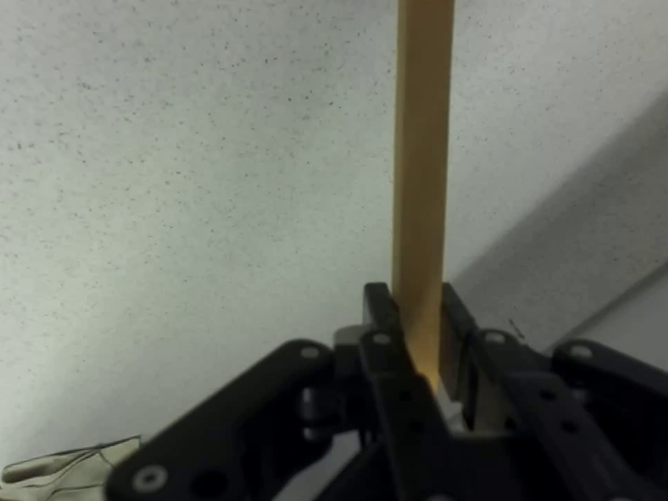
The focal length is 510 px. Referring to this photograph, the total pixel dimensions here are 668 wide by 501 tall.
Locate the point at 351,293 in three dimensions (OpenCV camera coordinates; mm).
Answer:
(17, 43, 511)

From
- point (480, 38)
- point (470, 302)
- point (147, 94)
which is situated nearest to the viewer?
point (147, 94)

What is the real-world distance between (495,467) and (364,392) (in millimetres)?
38

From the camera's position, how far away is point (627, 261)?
0.476 meters

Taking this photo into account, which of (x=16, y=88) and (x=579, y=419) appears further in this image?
(x=16, y=88)

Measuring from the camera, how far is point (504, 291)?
1.791 feet

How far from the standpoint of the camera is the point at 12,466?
0.503 meters

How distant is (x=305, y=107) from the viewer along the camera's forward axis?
32.0 cm

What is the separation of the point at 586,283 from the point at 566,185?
9.5cm

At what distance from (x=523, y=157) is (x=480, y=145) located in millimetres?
58

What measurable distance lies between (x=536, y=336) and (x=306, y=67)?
0.364m

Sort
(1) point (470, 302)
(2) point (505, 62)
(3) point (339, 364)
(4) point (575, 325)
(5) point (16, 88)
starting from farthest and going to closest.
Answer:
(1) point (470, 302), (4) point (575, 325), (2) point (505, 62), (5) point (16, 88), (3) point (339, 364)

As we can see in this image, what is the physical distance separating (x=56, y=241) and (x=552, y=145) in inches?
15.69

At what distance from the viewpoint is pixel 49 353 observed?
399mm

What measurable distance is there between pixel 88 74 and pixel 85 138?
0.039 m

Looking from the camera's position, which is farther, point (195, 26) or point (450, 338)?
point (195, 26)

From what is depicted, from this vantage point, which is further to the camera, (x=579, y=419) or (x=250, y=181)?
(x=250, y=181)

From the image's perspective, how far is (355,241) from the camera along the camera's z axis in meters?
0.447

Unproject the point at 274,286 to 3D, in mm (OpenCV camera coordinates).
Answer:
(-53, 32, 450)

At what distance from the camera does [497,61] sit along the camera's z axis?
0.356 m

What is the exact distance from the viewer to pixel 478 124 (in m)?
0.396

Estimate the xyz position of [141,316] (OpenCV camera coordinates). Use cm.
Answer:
(-15.7, 5.4, 40.9)

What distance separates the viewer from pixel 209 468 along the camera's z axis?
8.5 cm
